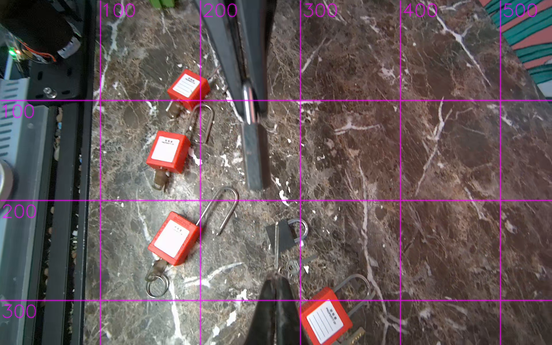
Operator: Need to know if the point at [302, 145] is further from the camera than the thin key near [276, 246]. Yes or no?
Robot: Yes.
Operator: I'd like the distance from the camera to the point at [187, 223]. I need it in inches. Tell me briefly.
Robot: It's 9.0 inches away.
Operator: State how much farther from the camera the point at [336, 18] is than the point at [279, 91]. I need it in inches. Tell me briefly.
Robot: By about 1.9 inches.
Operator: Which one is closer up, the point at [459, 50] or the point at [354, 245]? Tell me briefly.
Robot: I'd say the point at [354, 245].
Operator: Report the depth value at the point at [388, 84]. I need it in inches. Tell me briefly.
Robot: It's 12.5 inches away.
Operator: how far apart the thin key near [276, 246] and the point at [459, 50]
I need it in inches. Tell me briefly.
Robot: 17.5 inches or so.
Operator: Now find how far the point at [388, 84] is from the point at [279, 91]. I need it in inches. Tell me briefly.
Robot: Somewhere around 7.1 inches.
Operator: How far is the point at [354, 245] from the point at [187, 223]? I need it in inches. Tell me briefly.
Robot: The distance is about 8.1 inches.
